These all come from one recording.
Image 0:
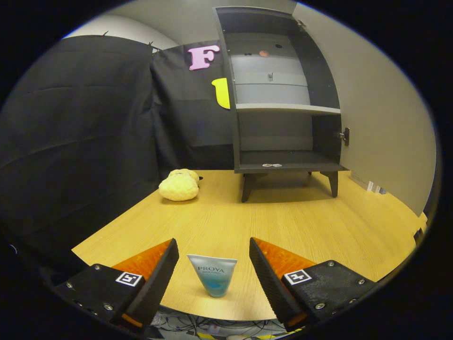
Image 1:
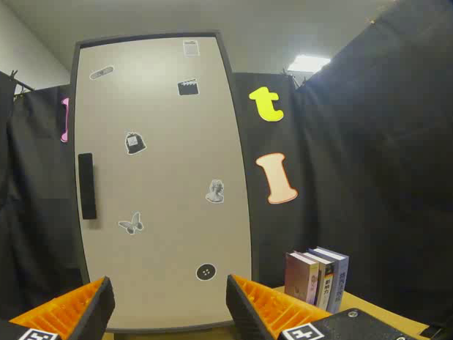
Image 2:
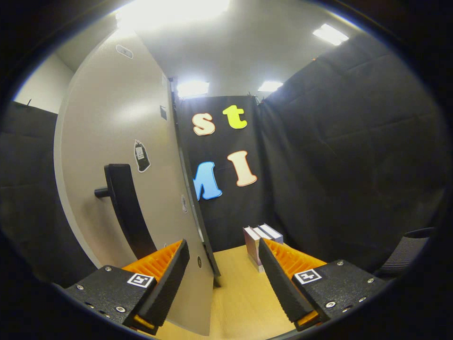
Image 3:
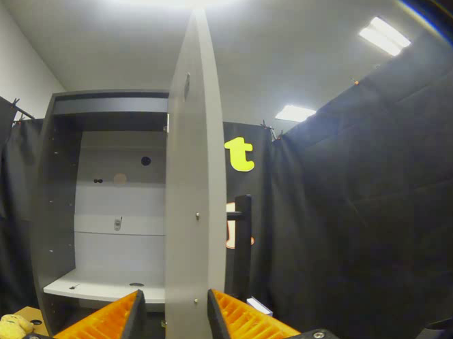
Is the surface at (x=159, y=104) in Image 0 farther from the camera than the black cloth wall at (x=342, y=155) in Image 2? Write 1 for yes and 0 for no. 1
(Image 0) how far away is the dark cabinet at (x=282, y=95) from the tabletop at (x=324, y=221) approx. 604 millimetres
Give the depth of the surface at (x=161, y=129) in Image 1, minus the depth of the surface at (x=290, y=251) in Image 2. 358 millimetres
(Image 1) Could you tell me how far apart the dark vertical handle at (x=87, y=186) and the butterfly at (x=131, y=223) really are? approx. 121 millimetres
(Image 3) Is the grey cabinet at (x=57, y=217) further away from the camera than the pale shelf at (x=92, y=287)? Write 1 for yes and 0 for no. 1
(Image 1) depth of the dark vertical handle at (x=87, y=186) approx. 401 millimetres
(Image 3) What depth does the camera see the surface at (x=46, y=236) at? approx. 434 millimetres
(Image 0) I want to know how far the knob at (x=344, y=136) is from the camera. approx. 345 millimetres
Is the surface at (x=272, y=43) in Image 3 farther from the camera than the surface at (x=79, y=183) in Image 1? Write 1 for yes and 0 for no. 1
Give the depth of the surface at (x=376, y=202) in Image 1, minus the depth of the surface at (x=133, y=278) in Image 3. 222 millimetres
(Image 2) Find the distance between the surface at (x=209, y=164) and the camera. approx. 1263 millimetres
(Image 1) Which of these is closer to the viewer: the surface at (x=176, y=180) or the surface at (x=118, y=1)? the surface at (x=176, y=180)
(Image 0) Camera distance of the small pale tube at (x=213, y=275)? approx. 125 millimetres
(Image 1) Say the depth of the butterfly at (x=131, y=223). approx. 424 millimetres
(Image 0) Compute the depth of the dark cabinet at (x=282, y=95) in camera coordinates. approx. 594 millimetres
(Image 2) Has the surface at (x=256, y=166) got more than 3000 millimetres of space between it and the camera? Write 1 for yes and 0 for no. 0
